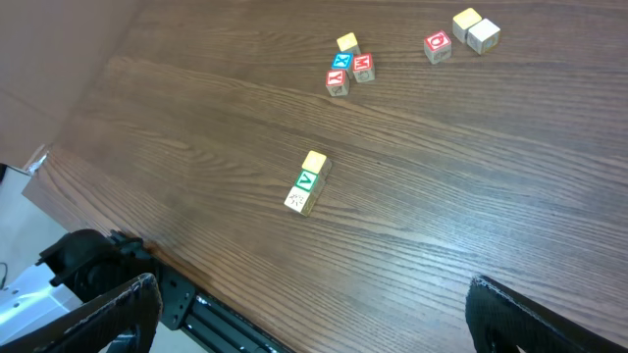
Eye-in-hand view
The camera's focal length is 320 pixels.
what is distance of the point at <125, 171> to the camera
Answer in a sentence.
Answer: Along the camera's viewing axis, the point at <125, 171> is 67.7 cm out.
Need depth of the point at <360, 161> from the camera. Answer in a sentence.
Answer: In this image, the depth of the point at <360, 161> is roughly 47.9 cm.
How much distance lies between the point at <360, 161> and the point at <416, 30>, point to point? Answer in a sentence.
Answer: Taking depth into account, the point at <360, 161> and the point at <416, 30> are 24.6 cm apart.
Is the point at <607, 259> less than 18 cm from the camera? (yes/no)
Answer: no
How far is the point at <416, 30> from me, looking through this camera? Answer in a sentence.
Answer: The depth of the point at <416, 30> is 52.7 cm.
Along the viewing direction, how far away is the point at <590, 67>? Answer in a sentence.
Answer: The point at <590, 67> appears at a camera distance of 40.6 cm.
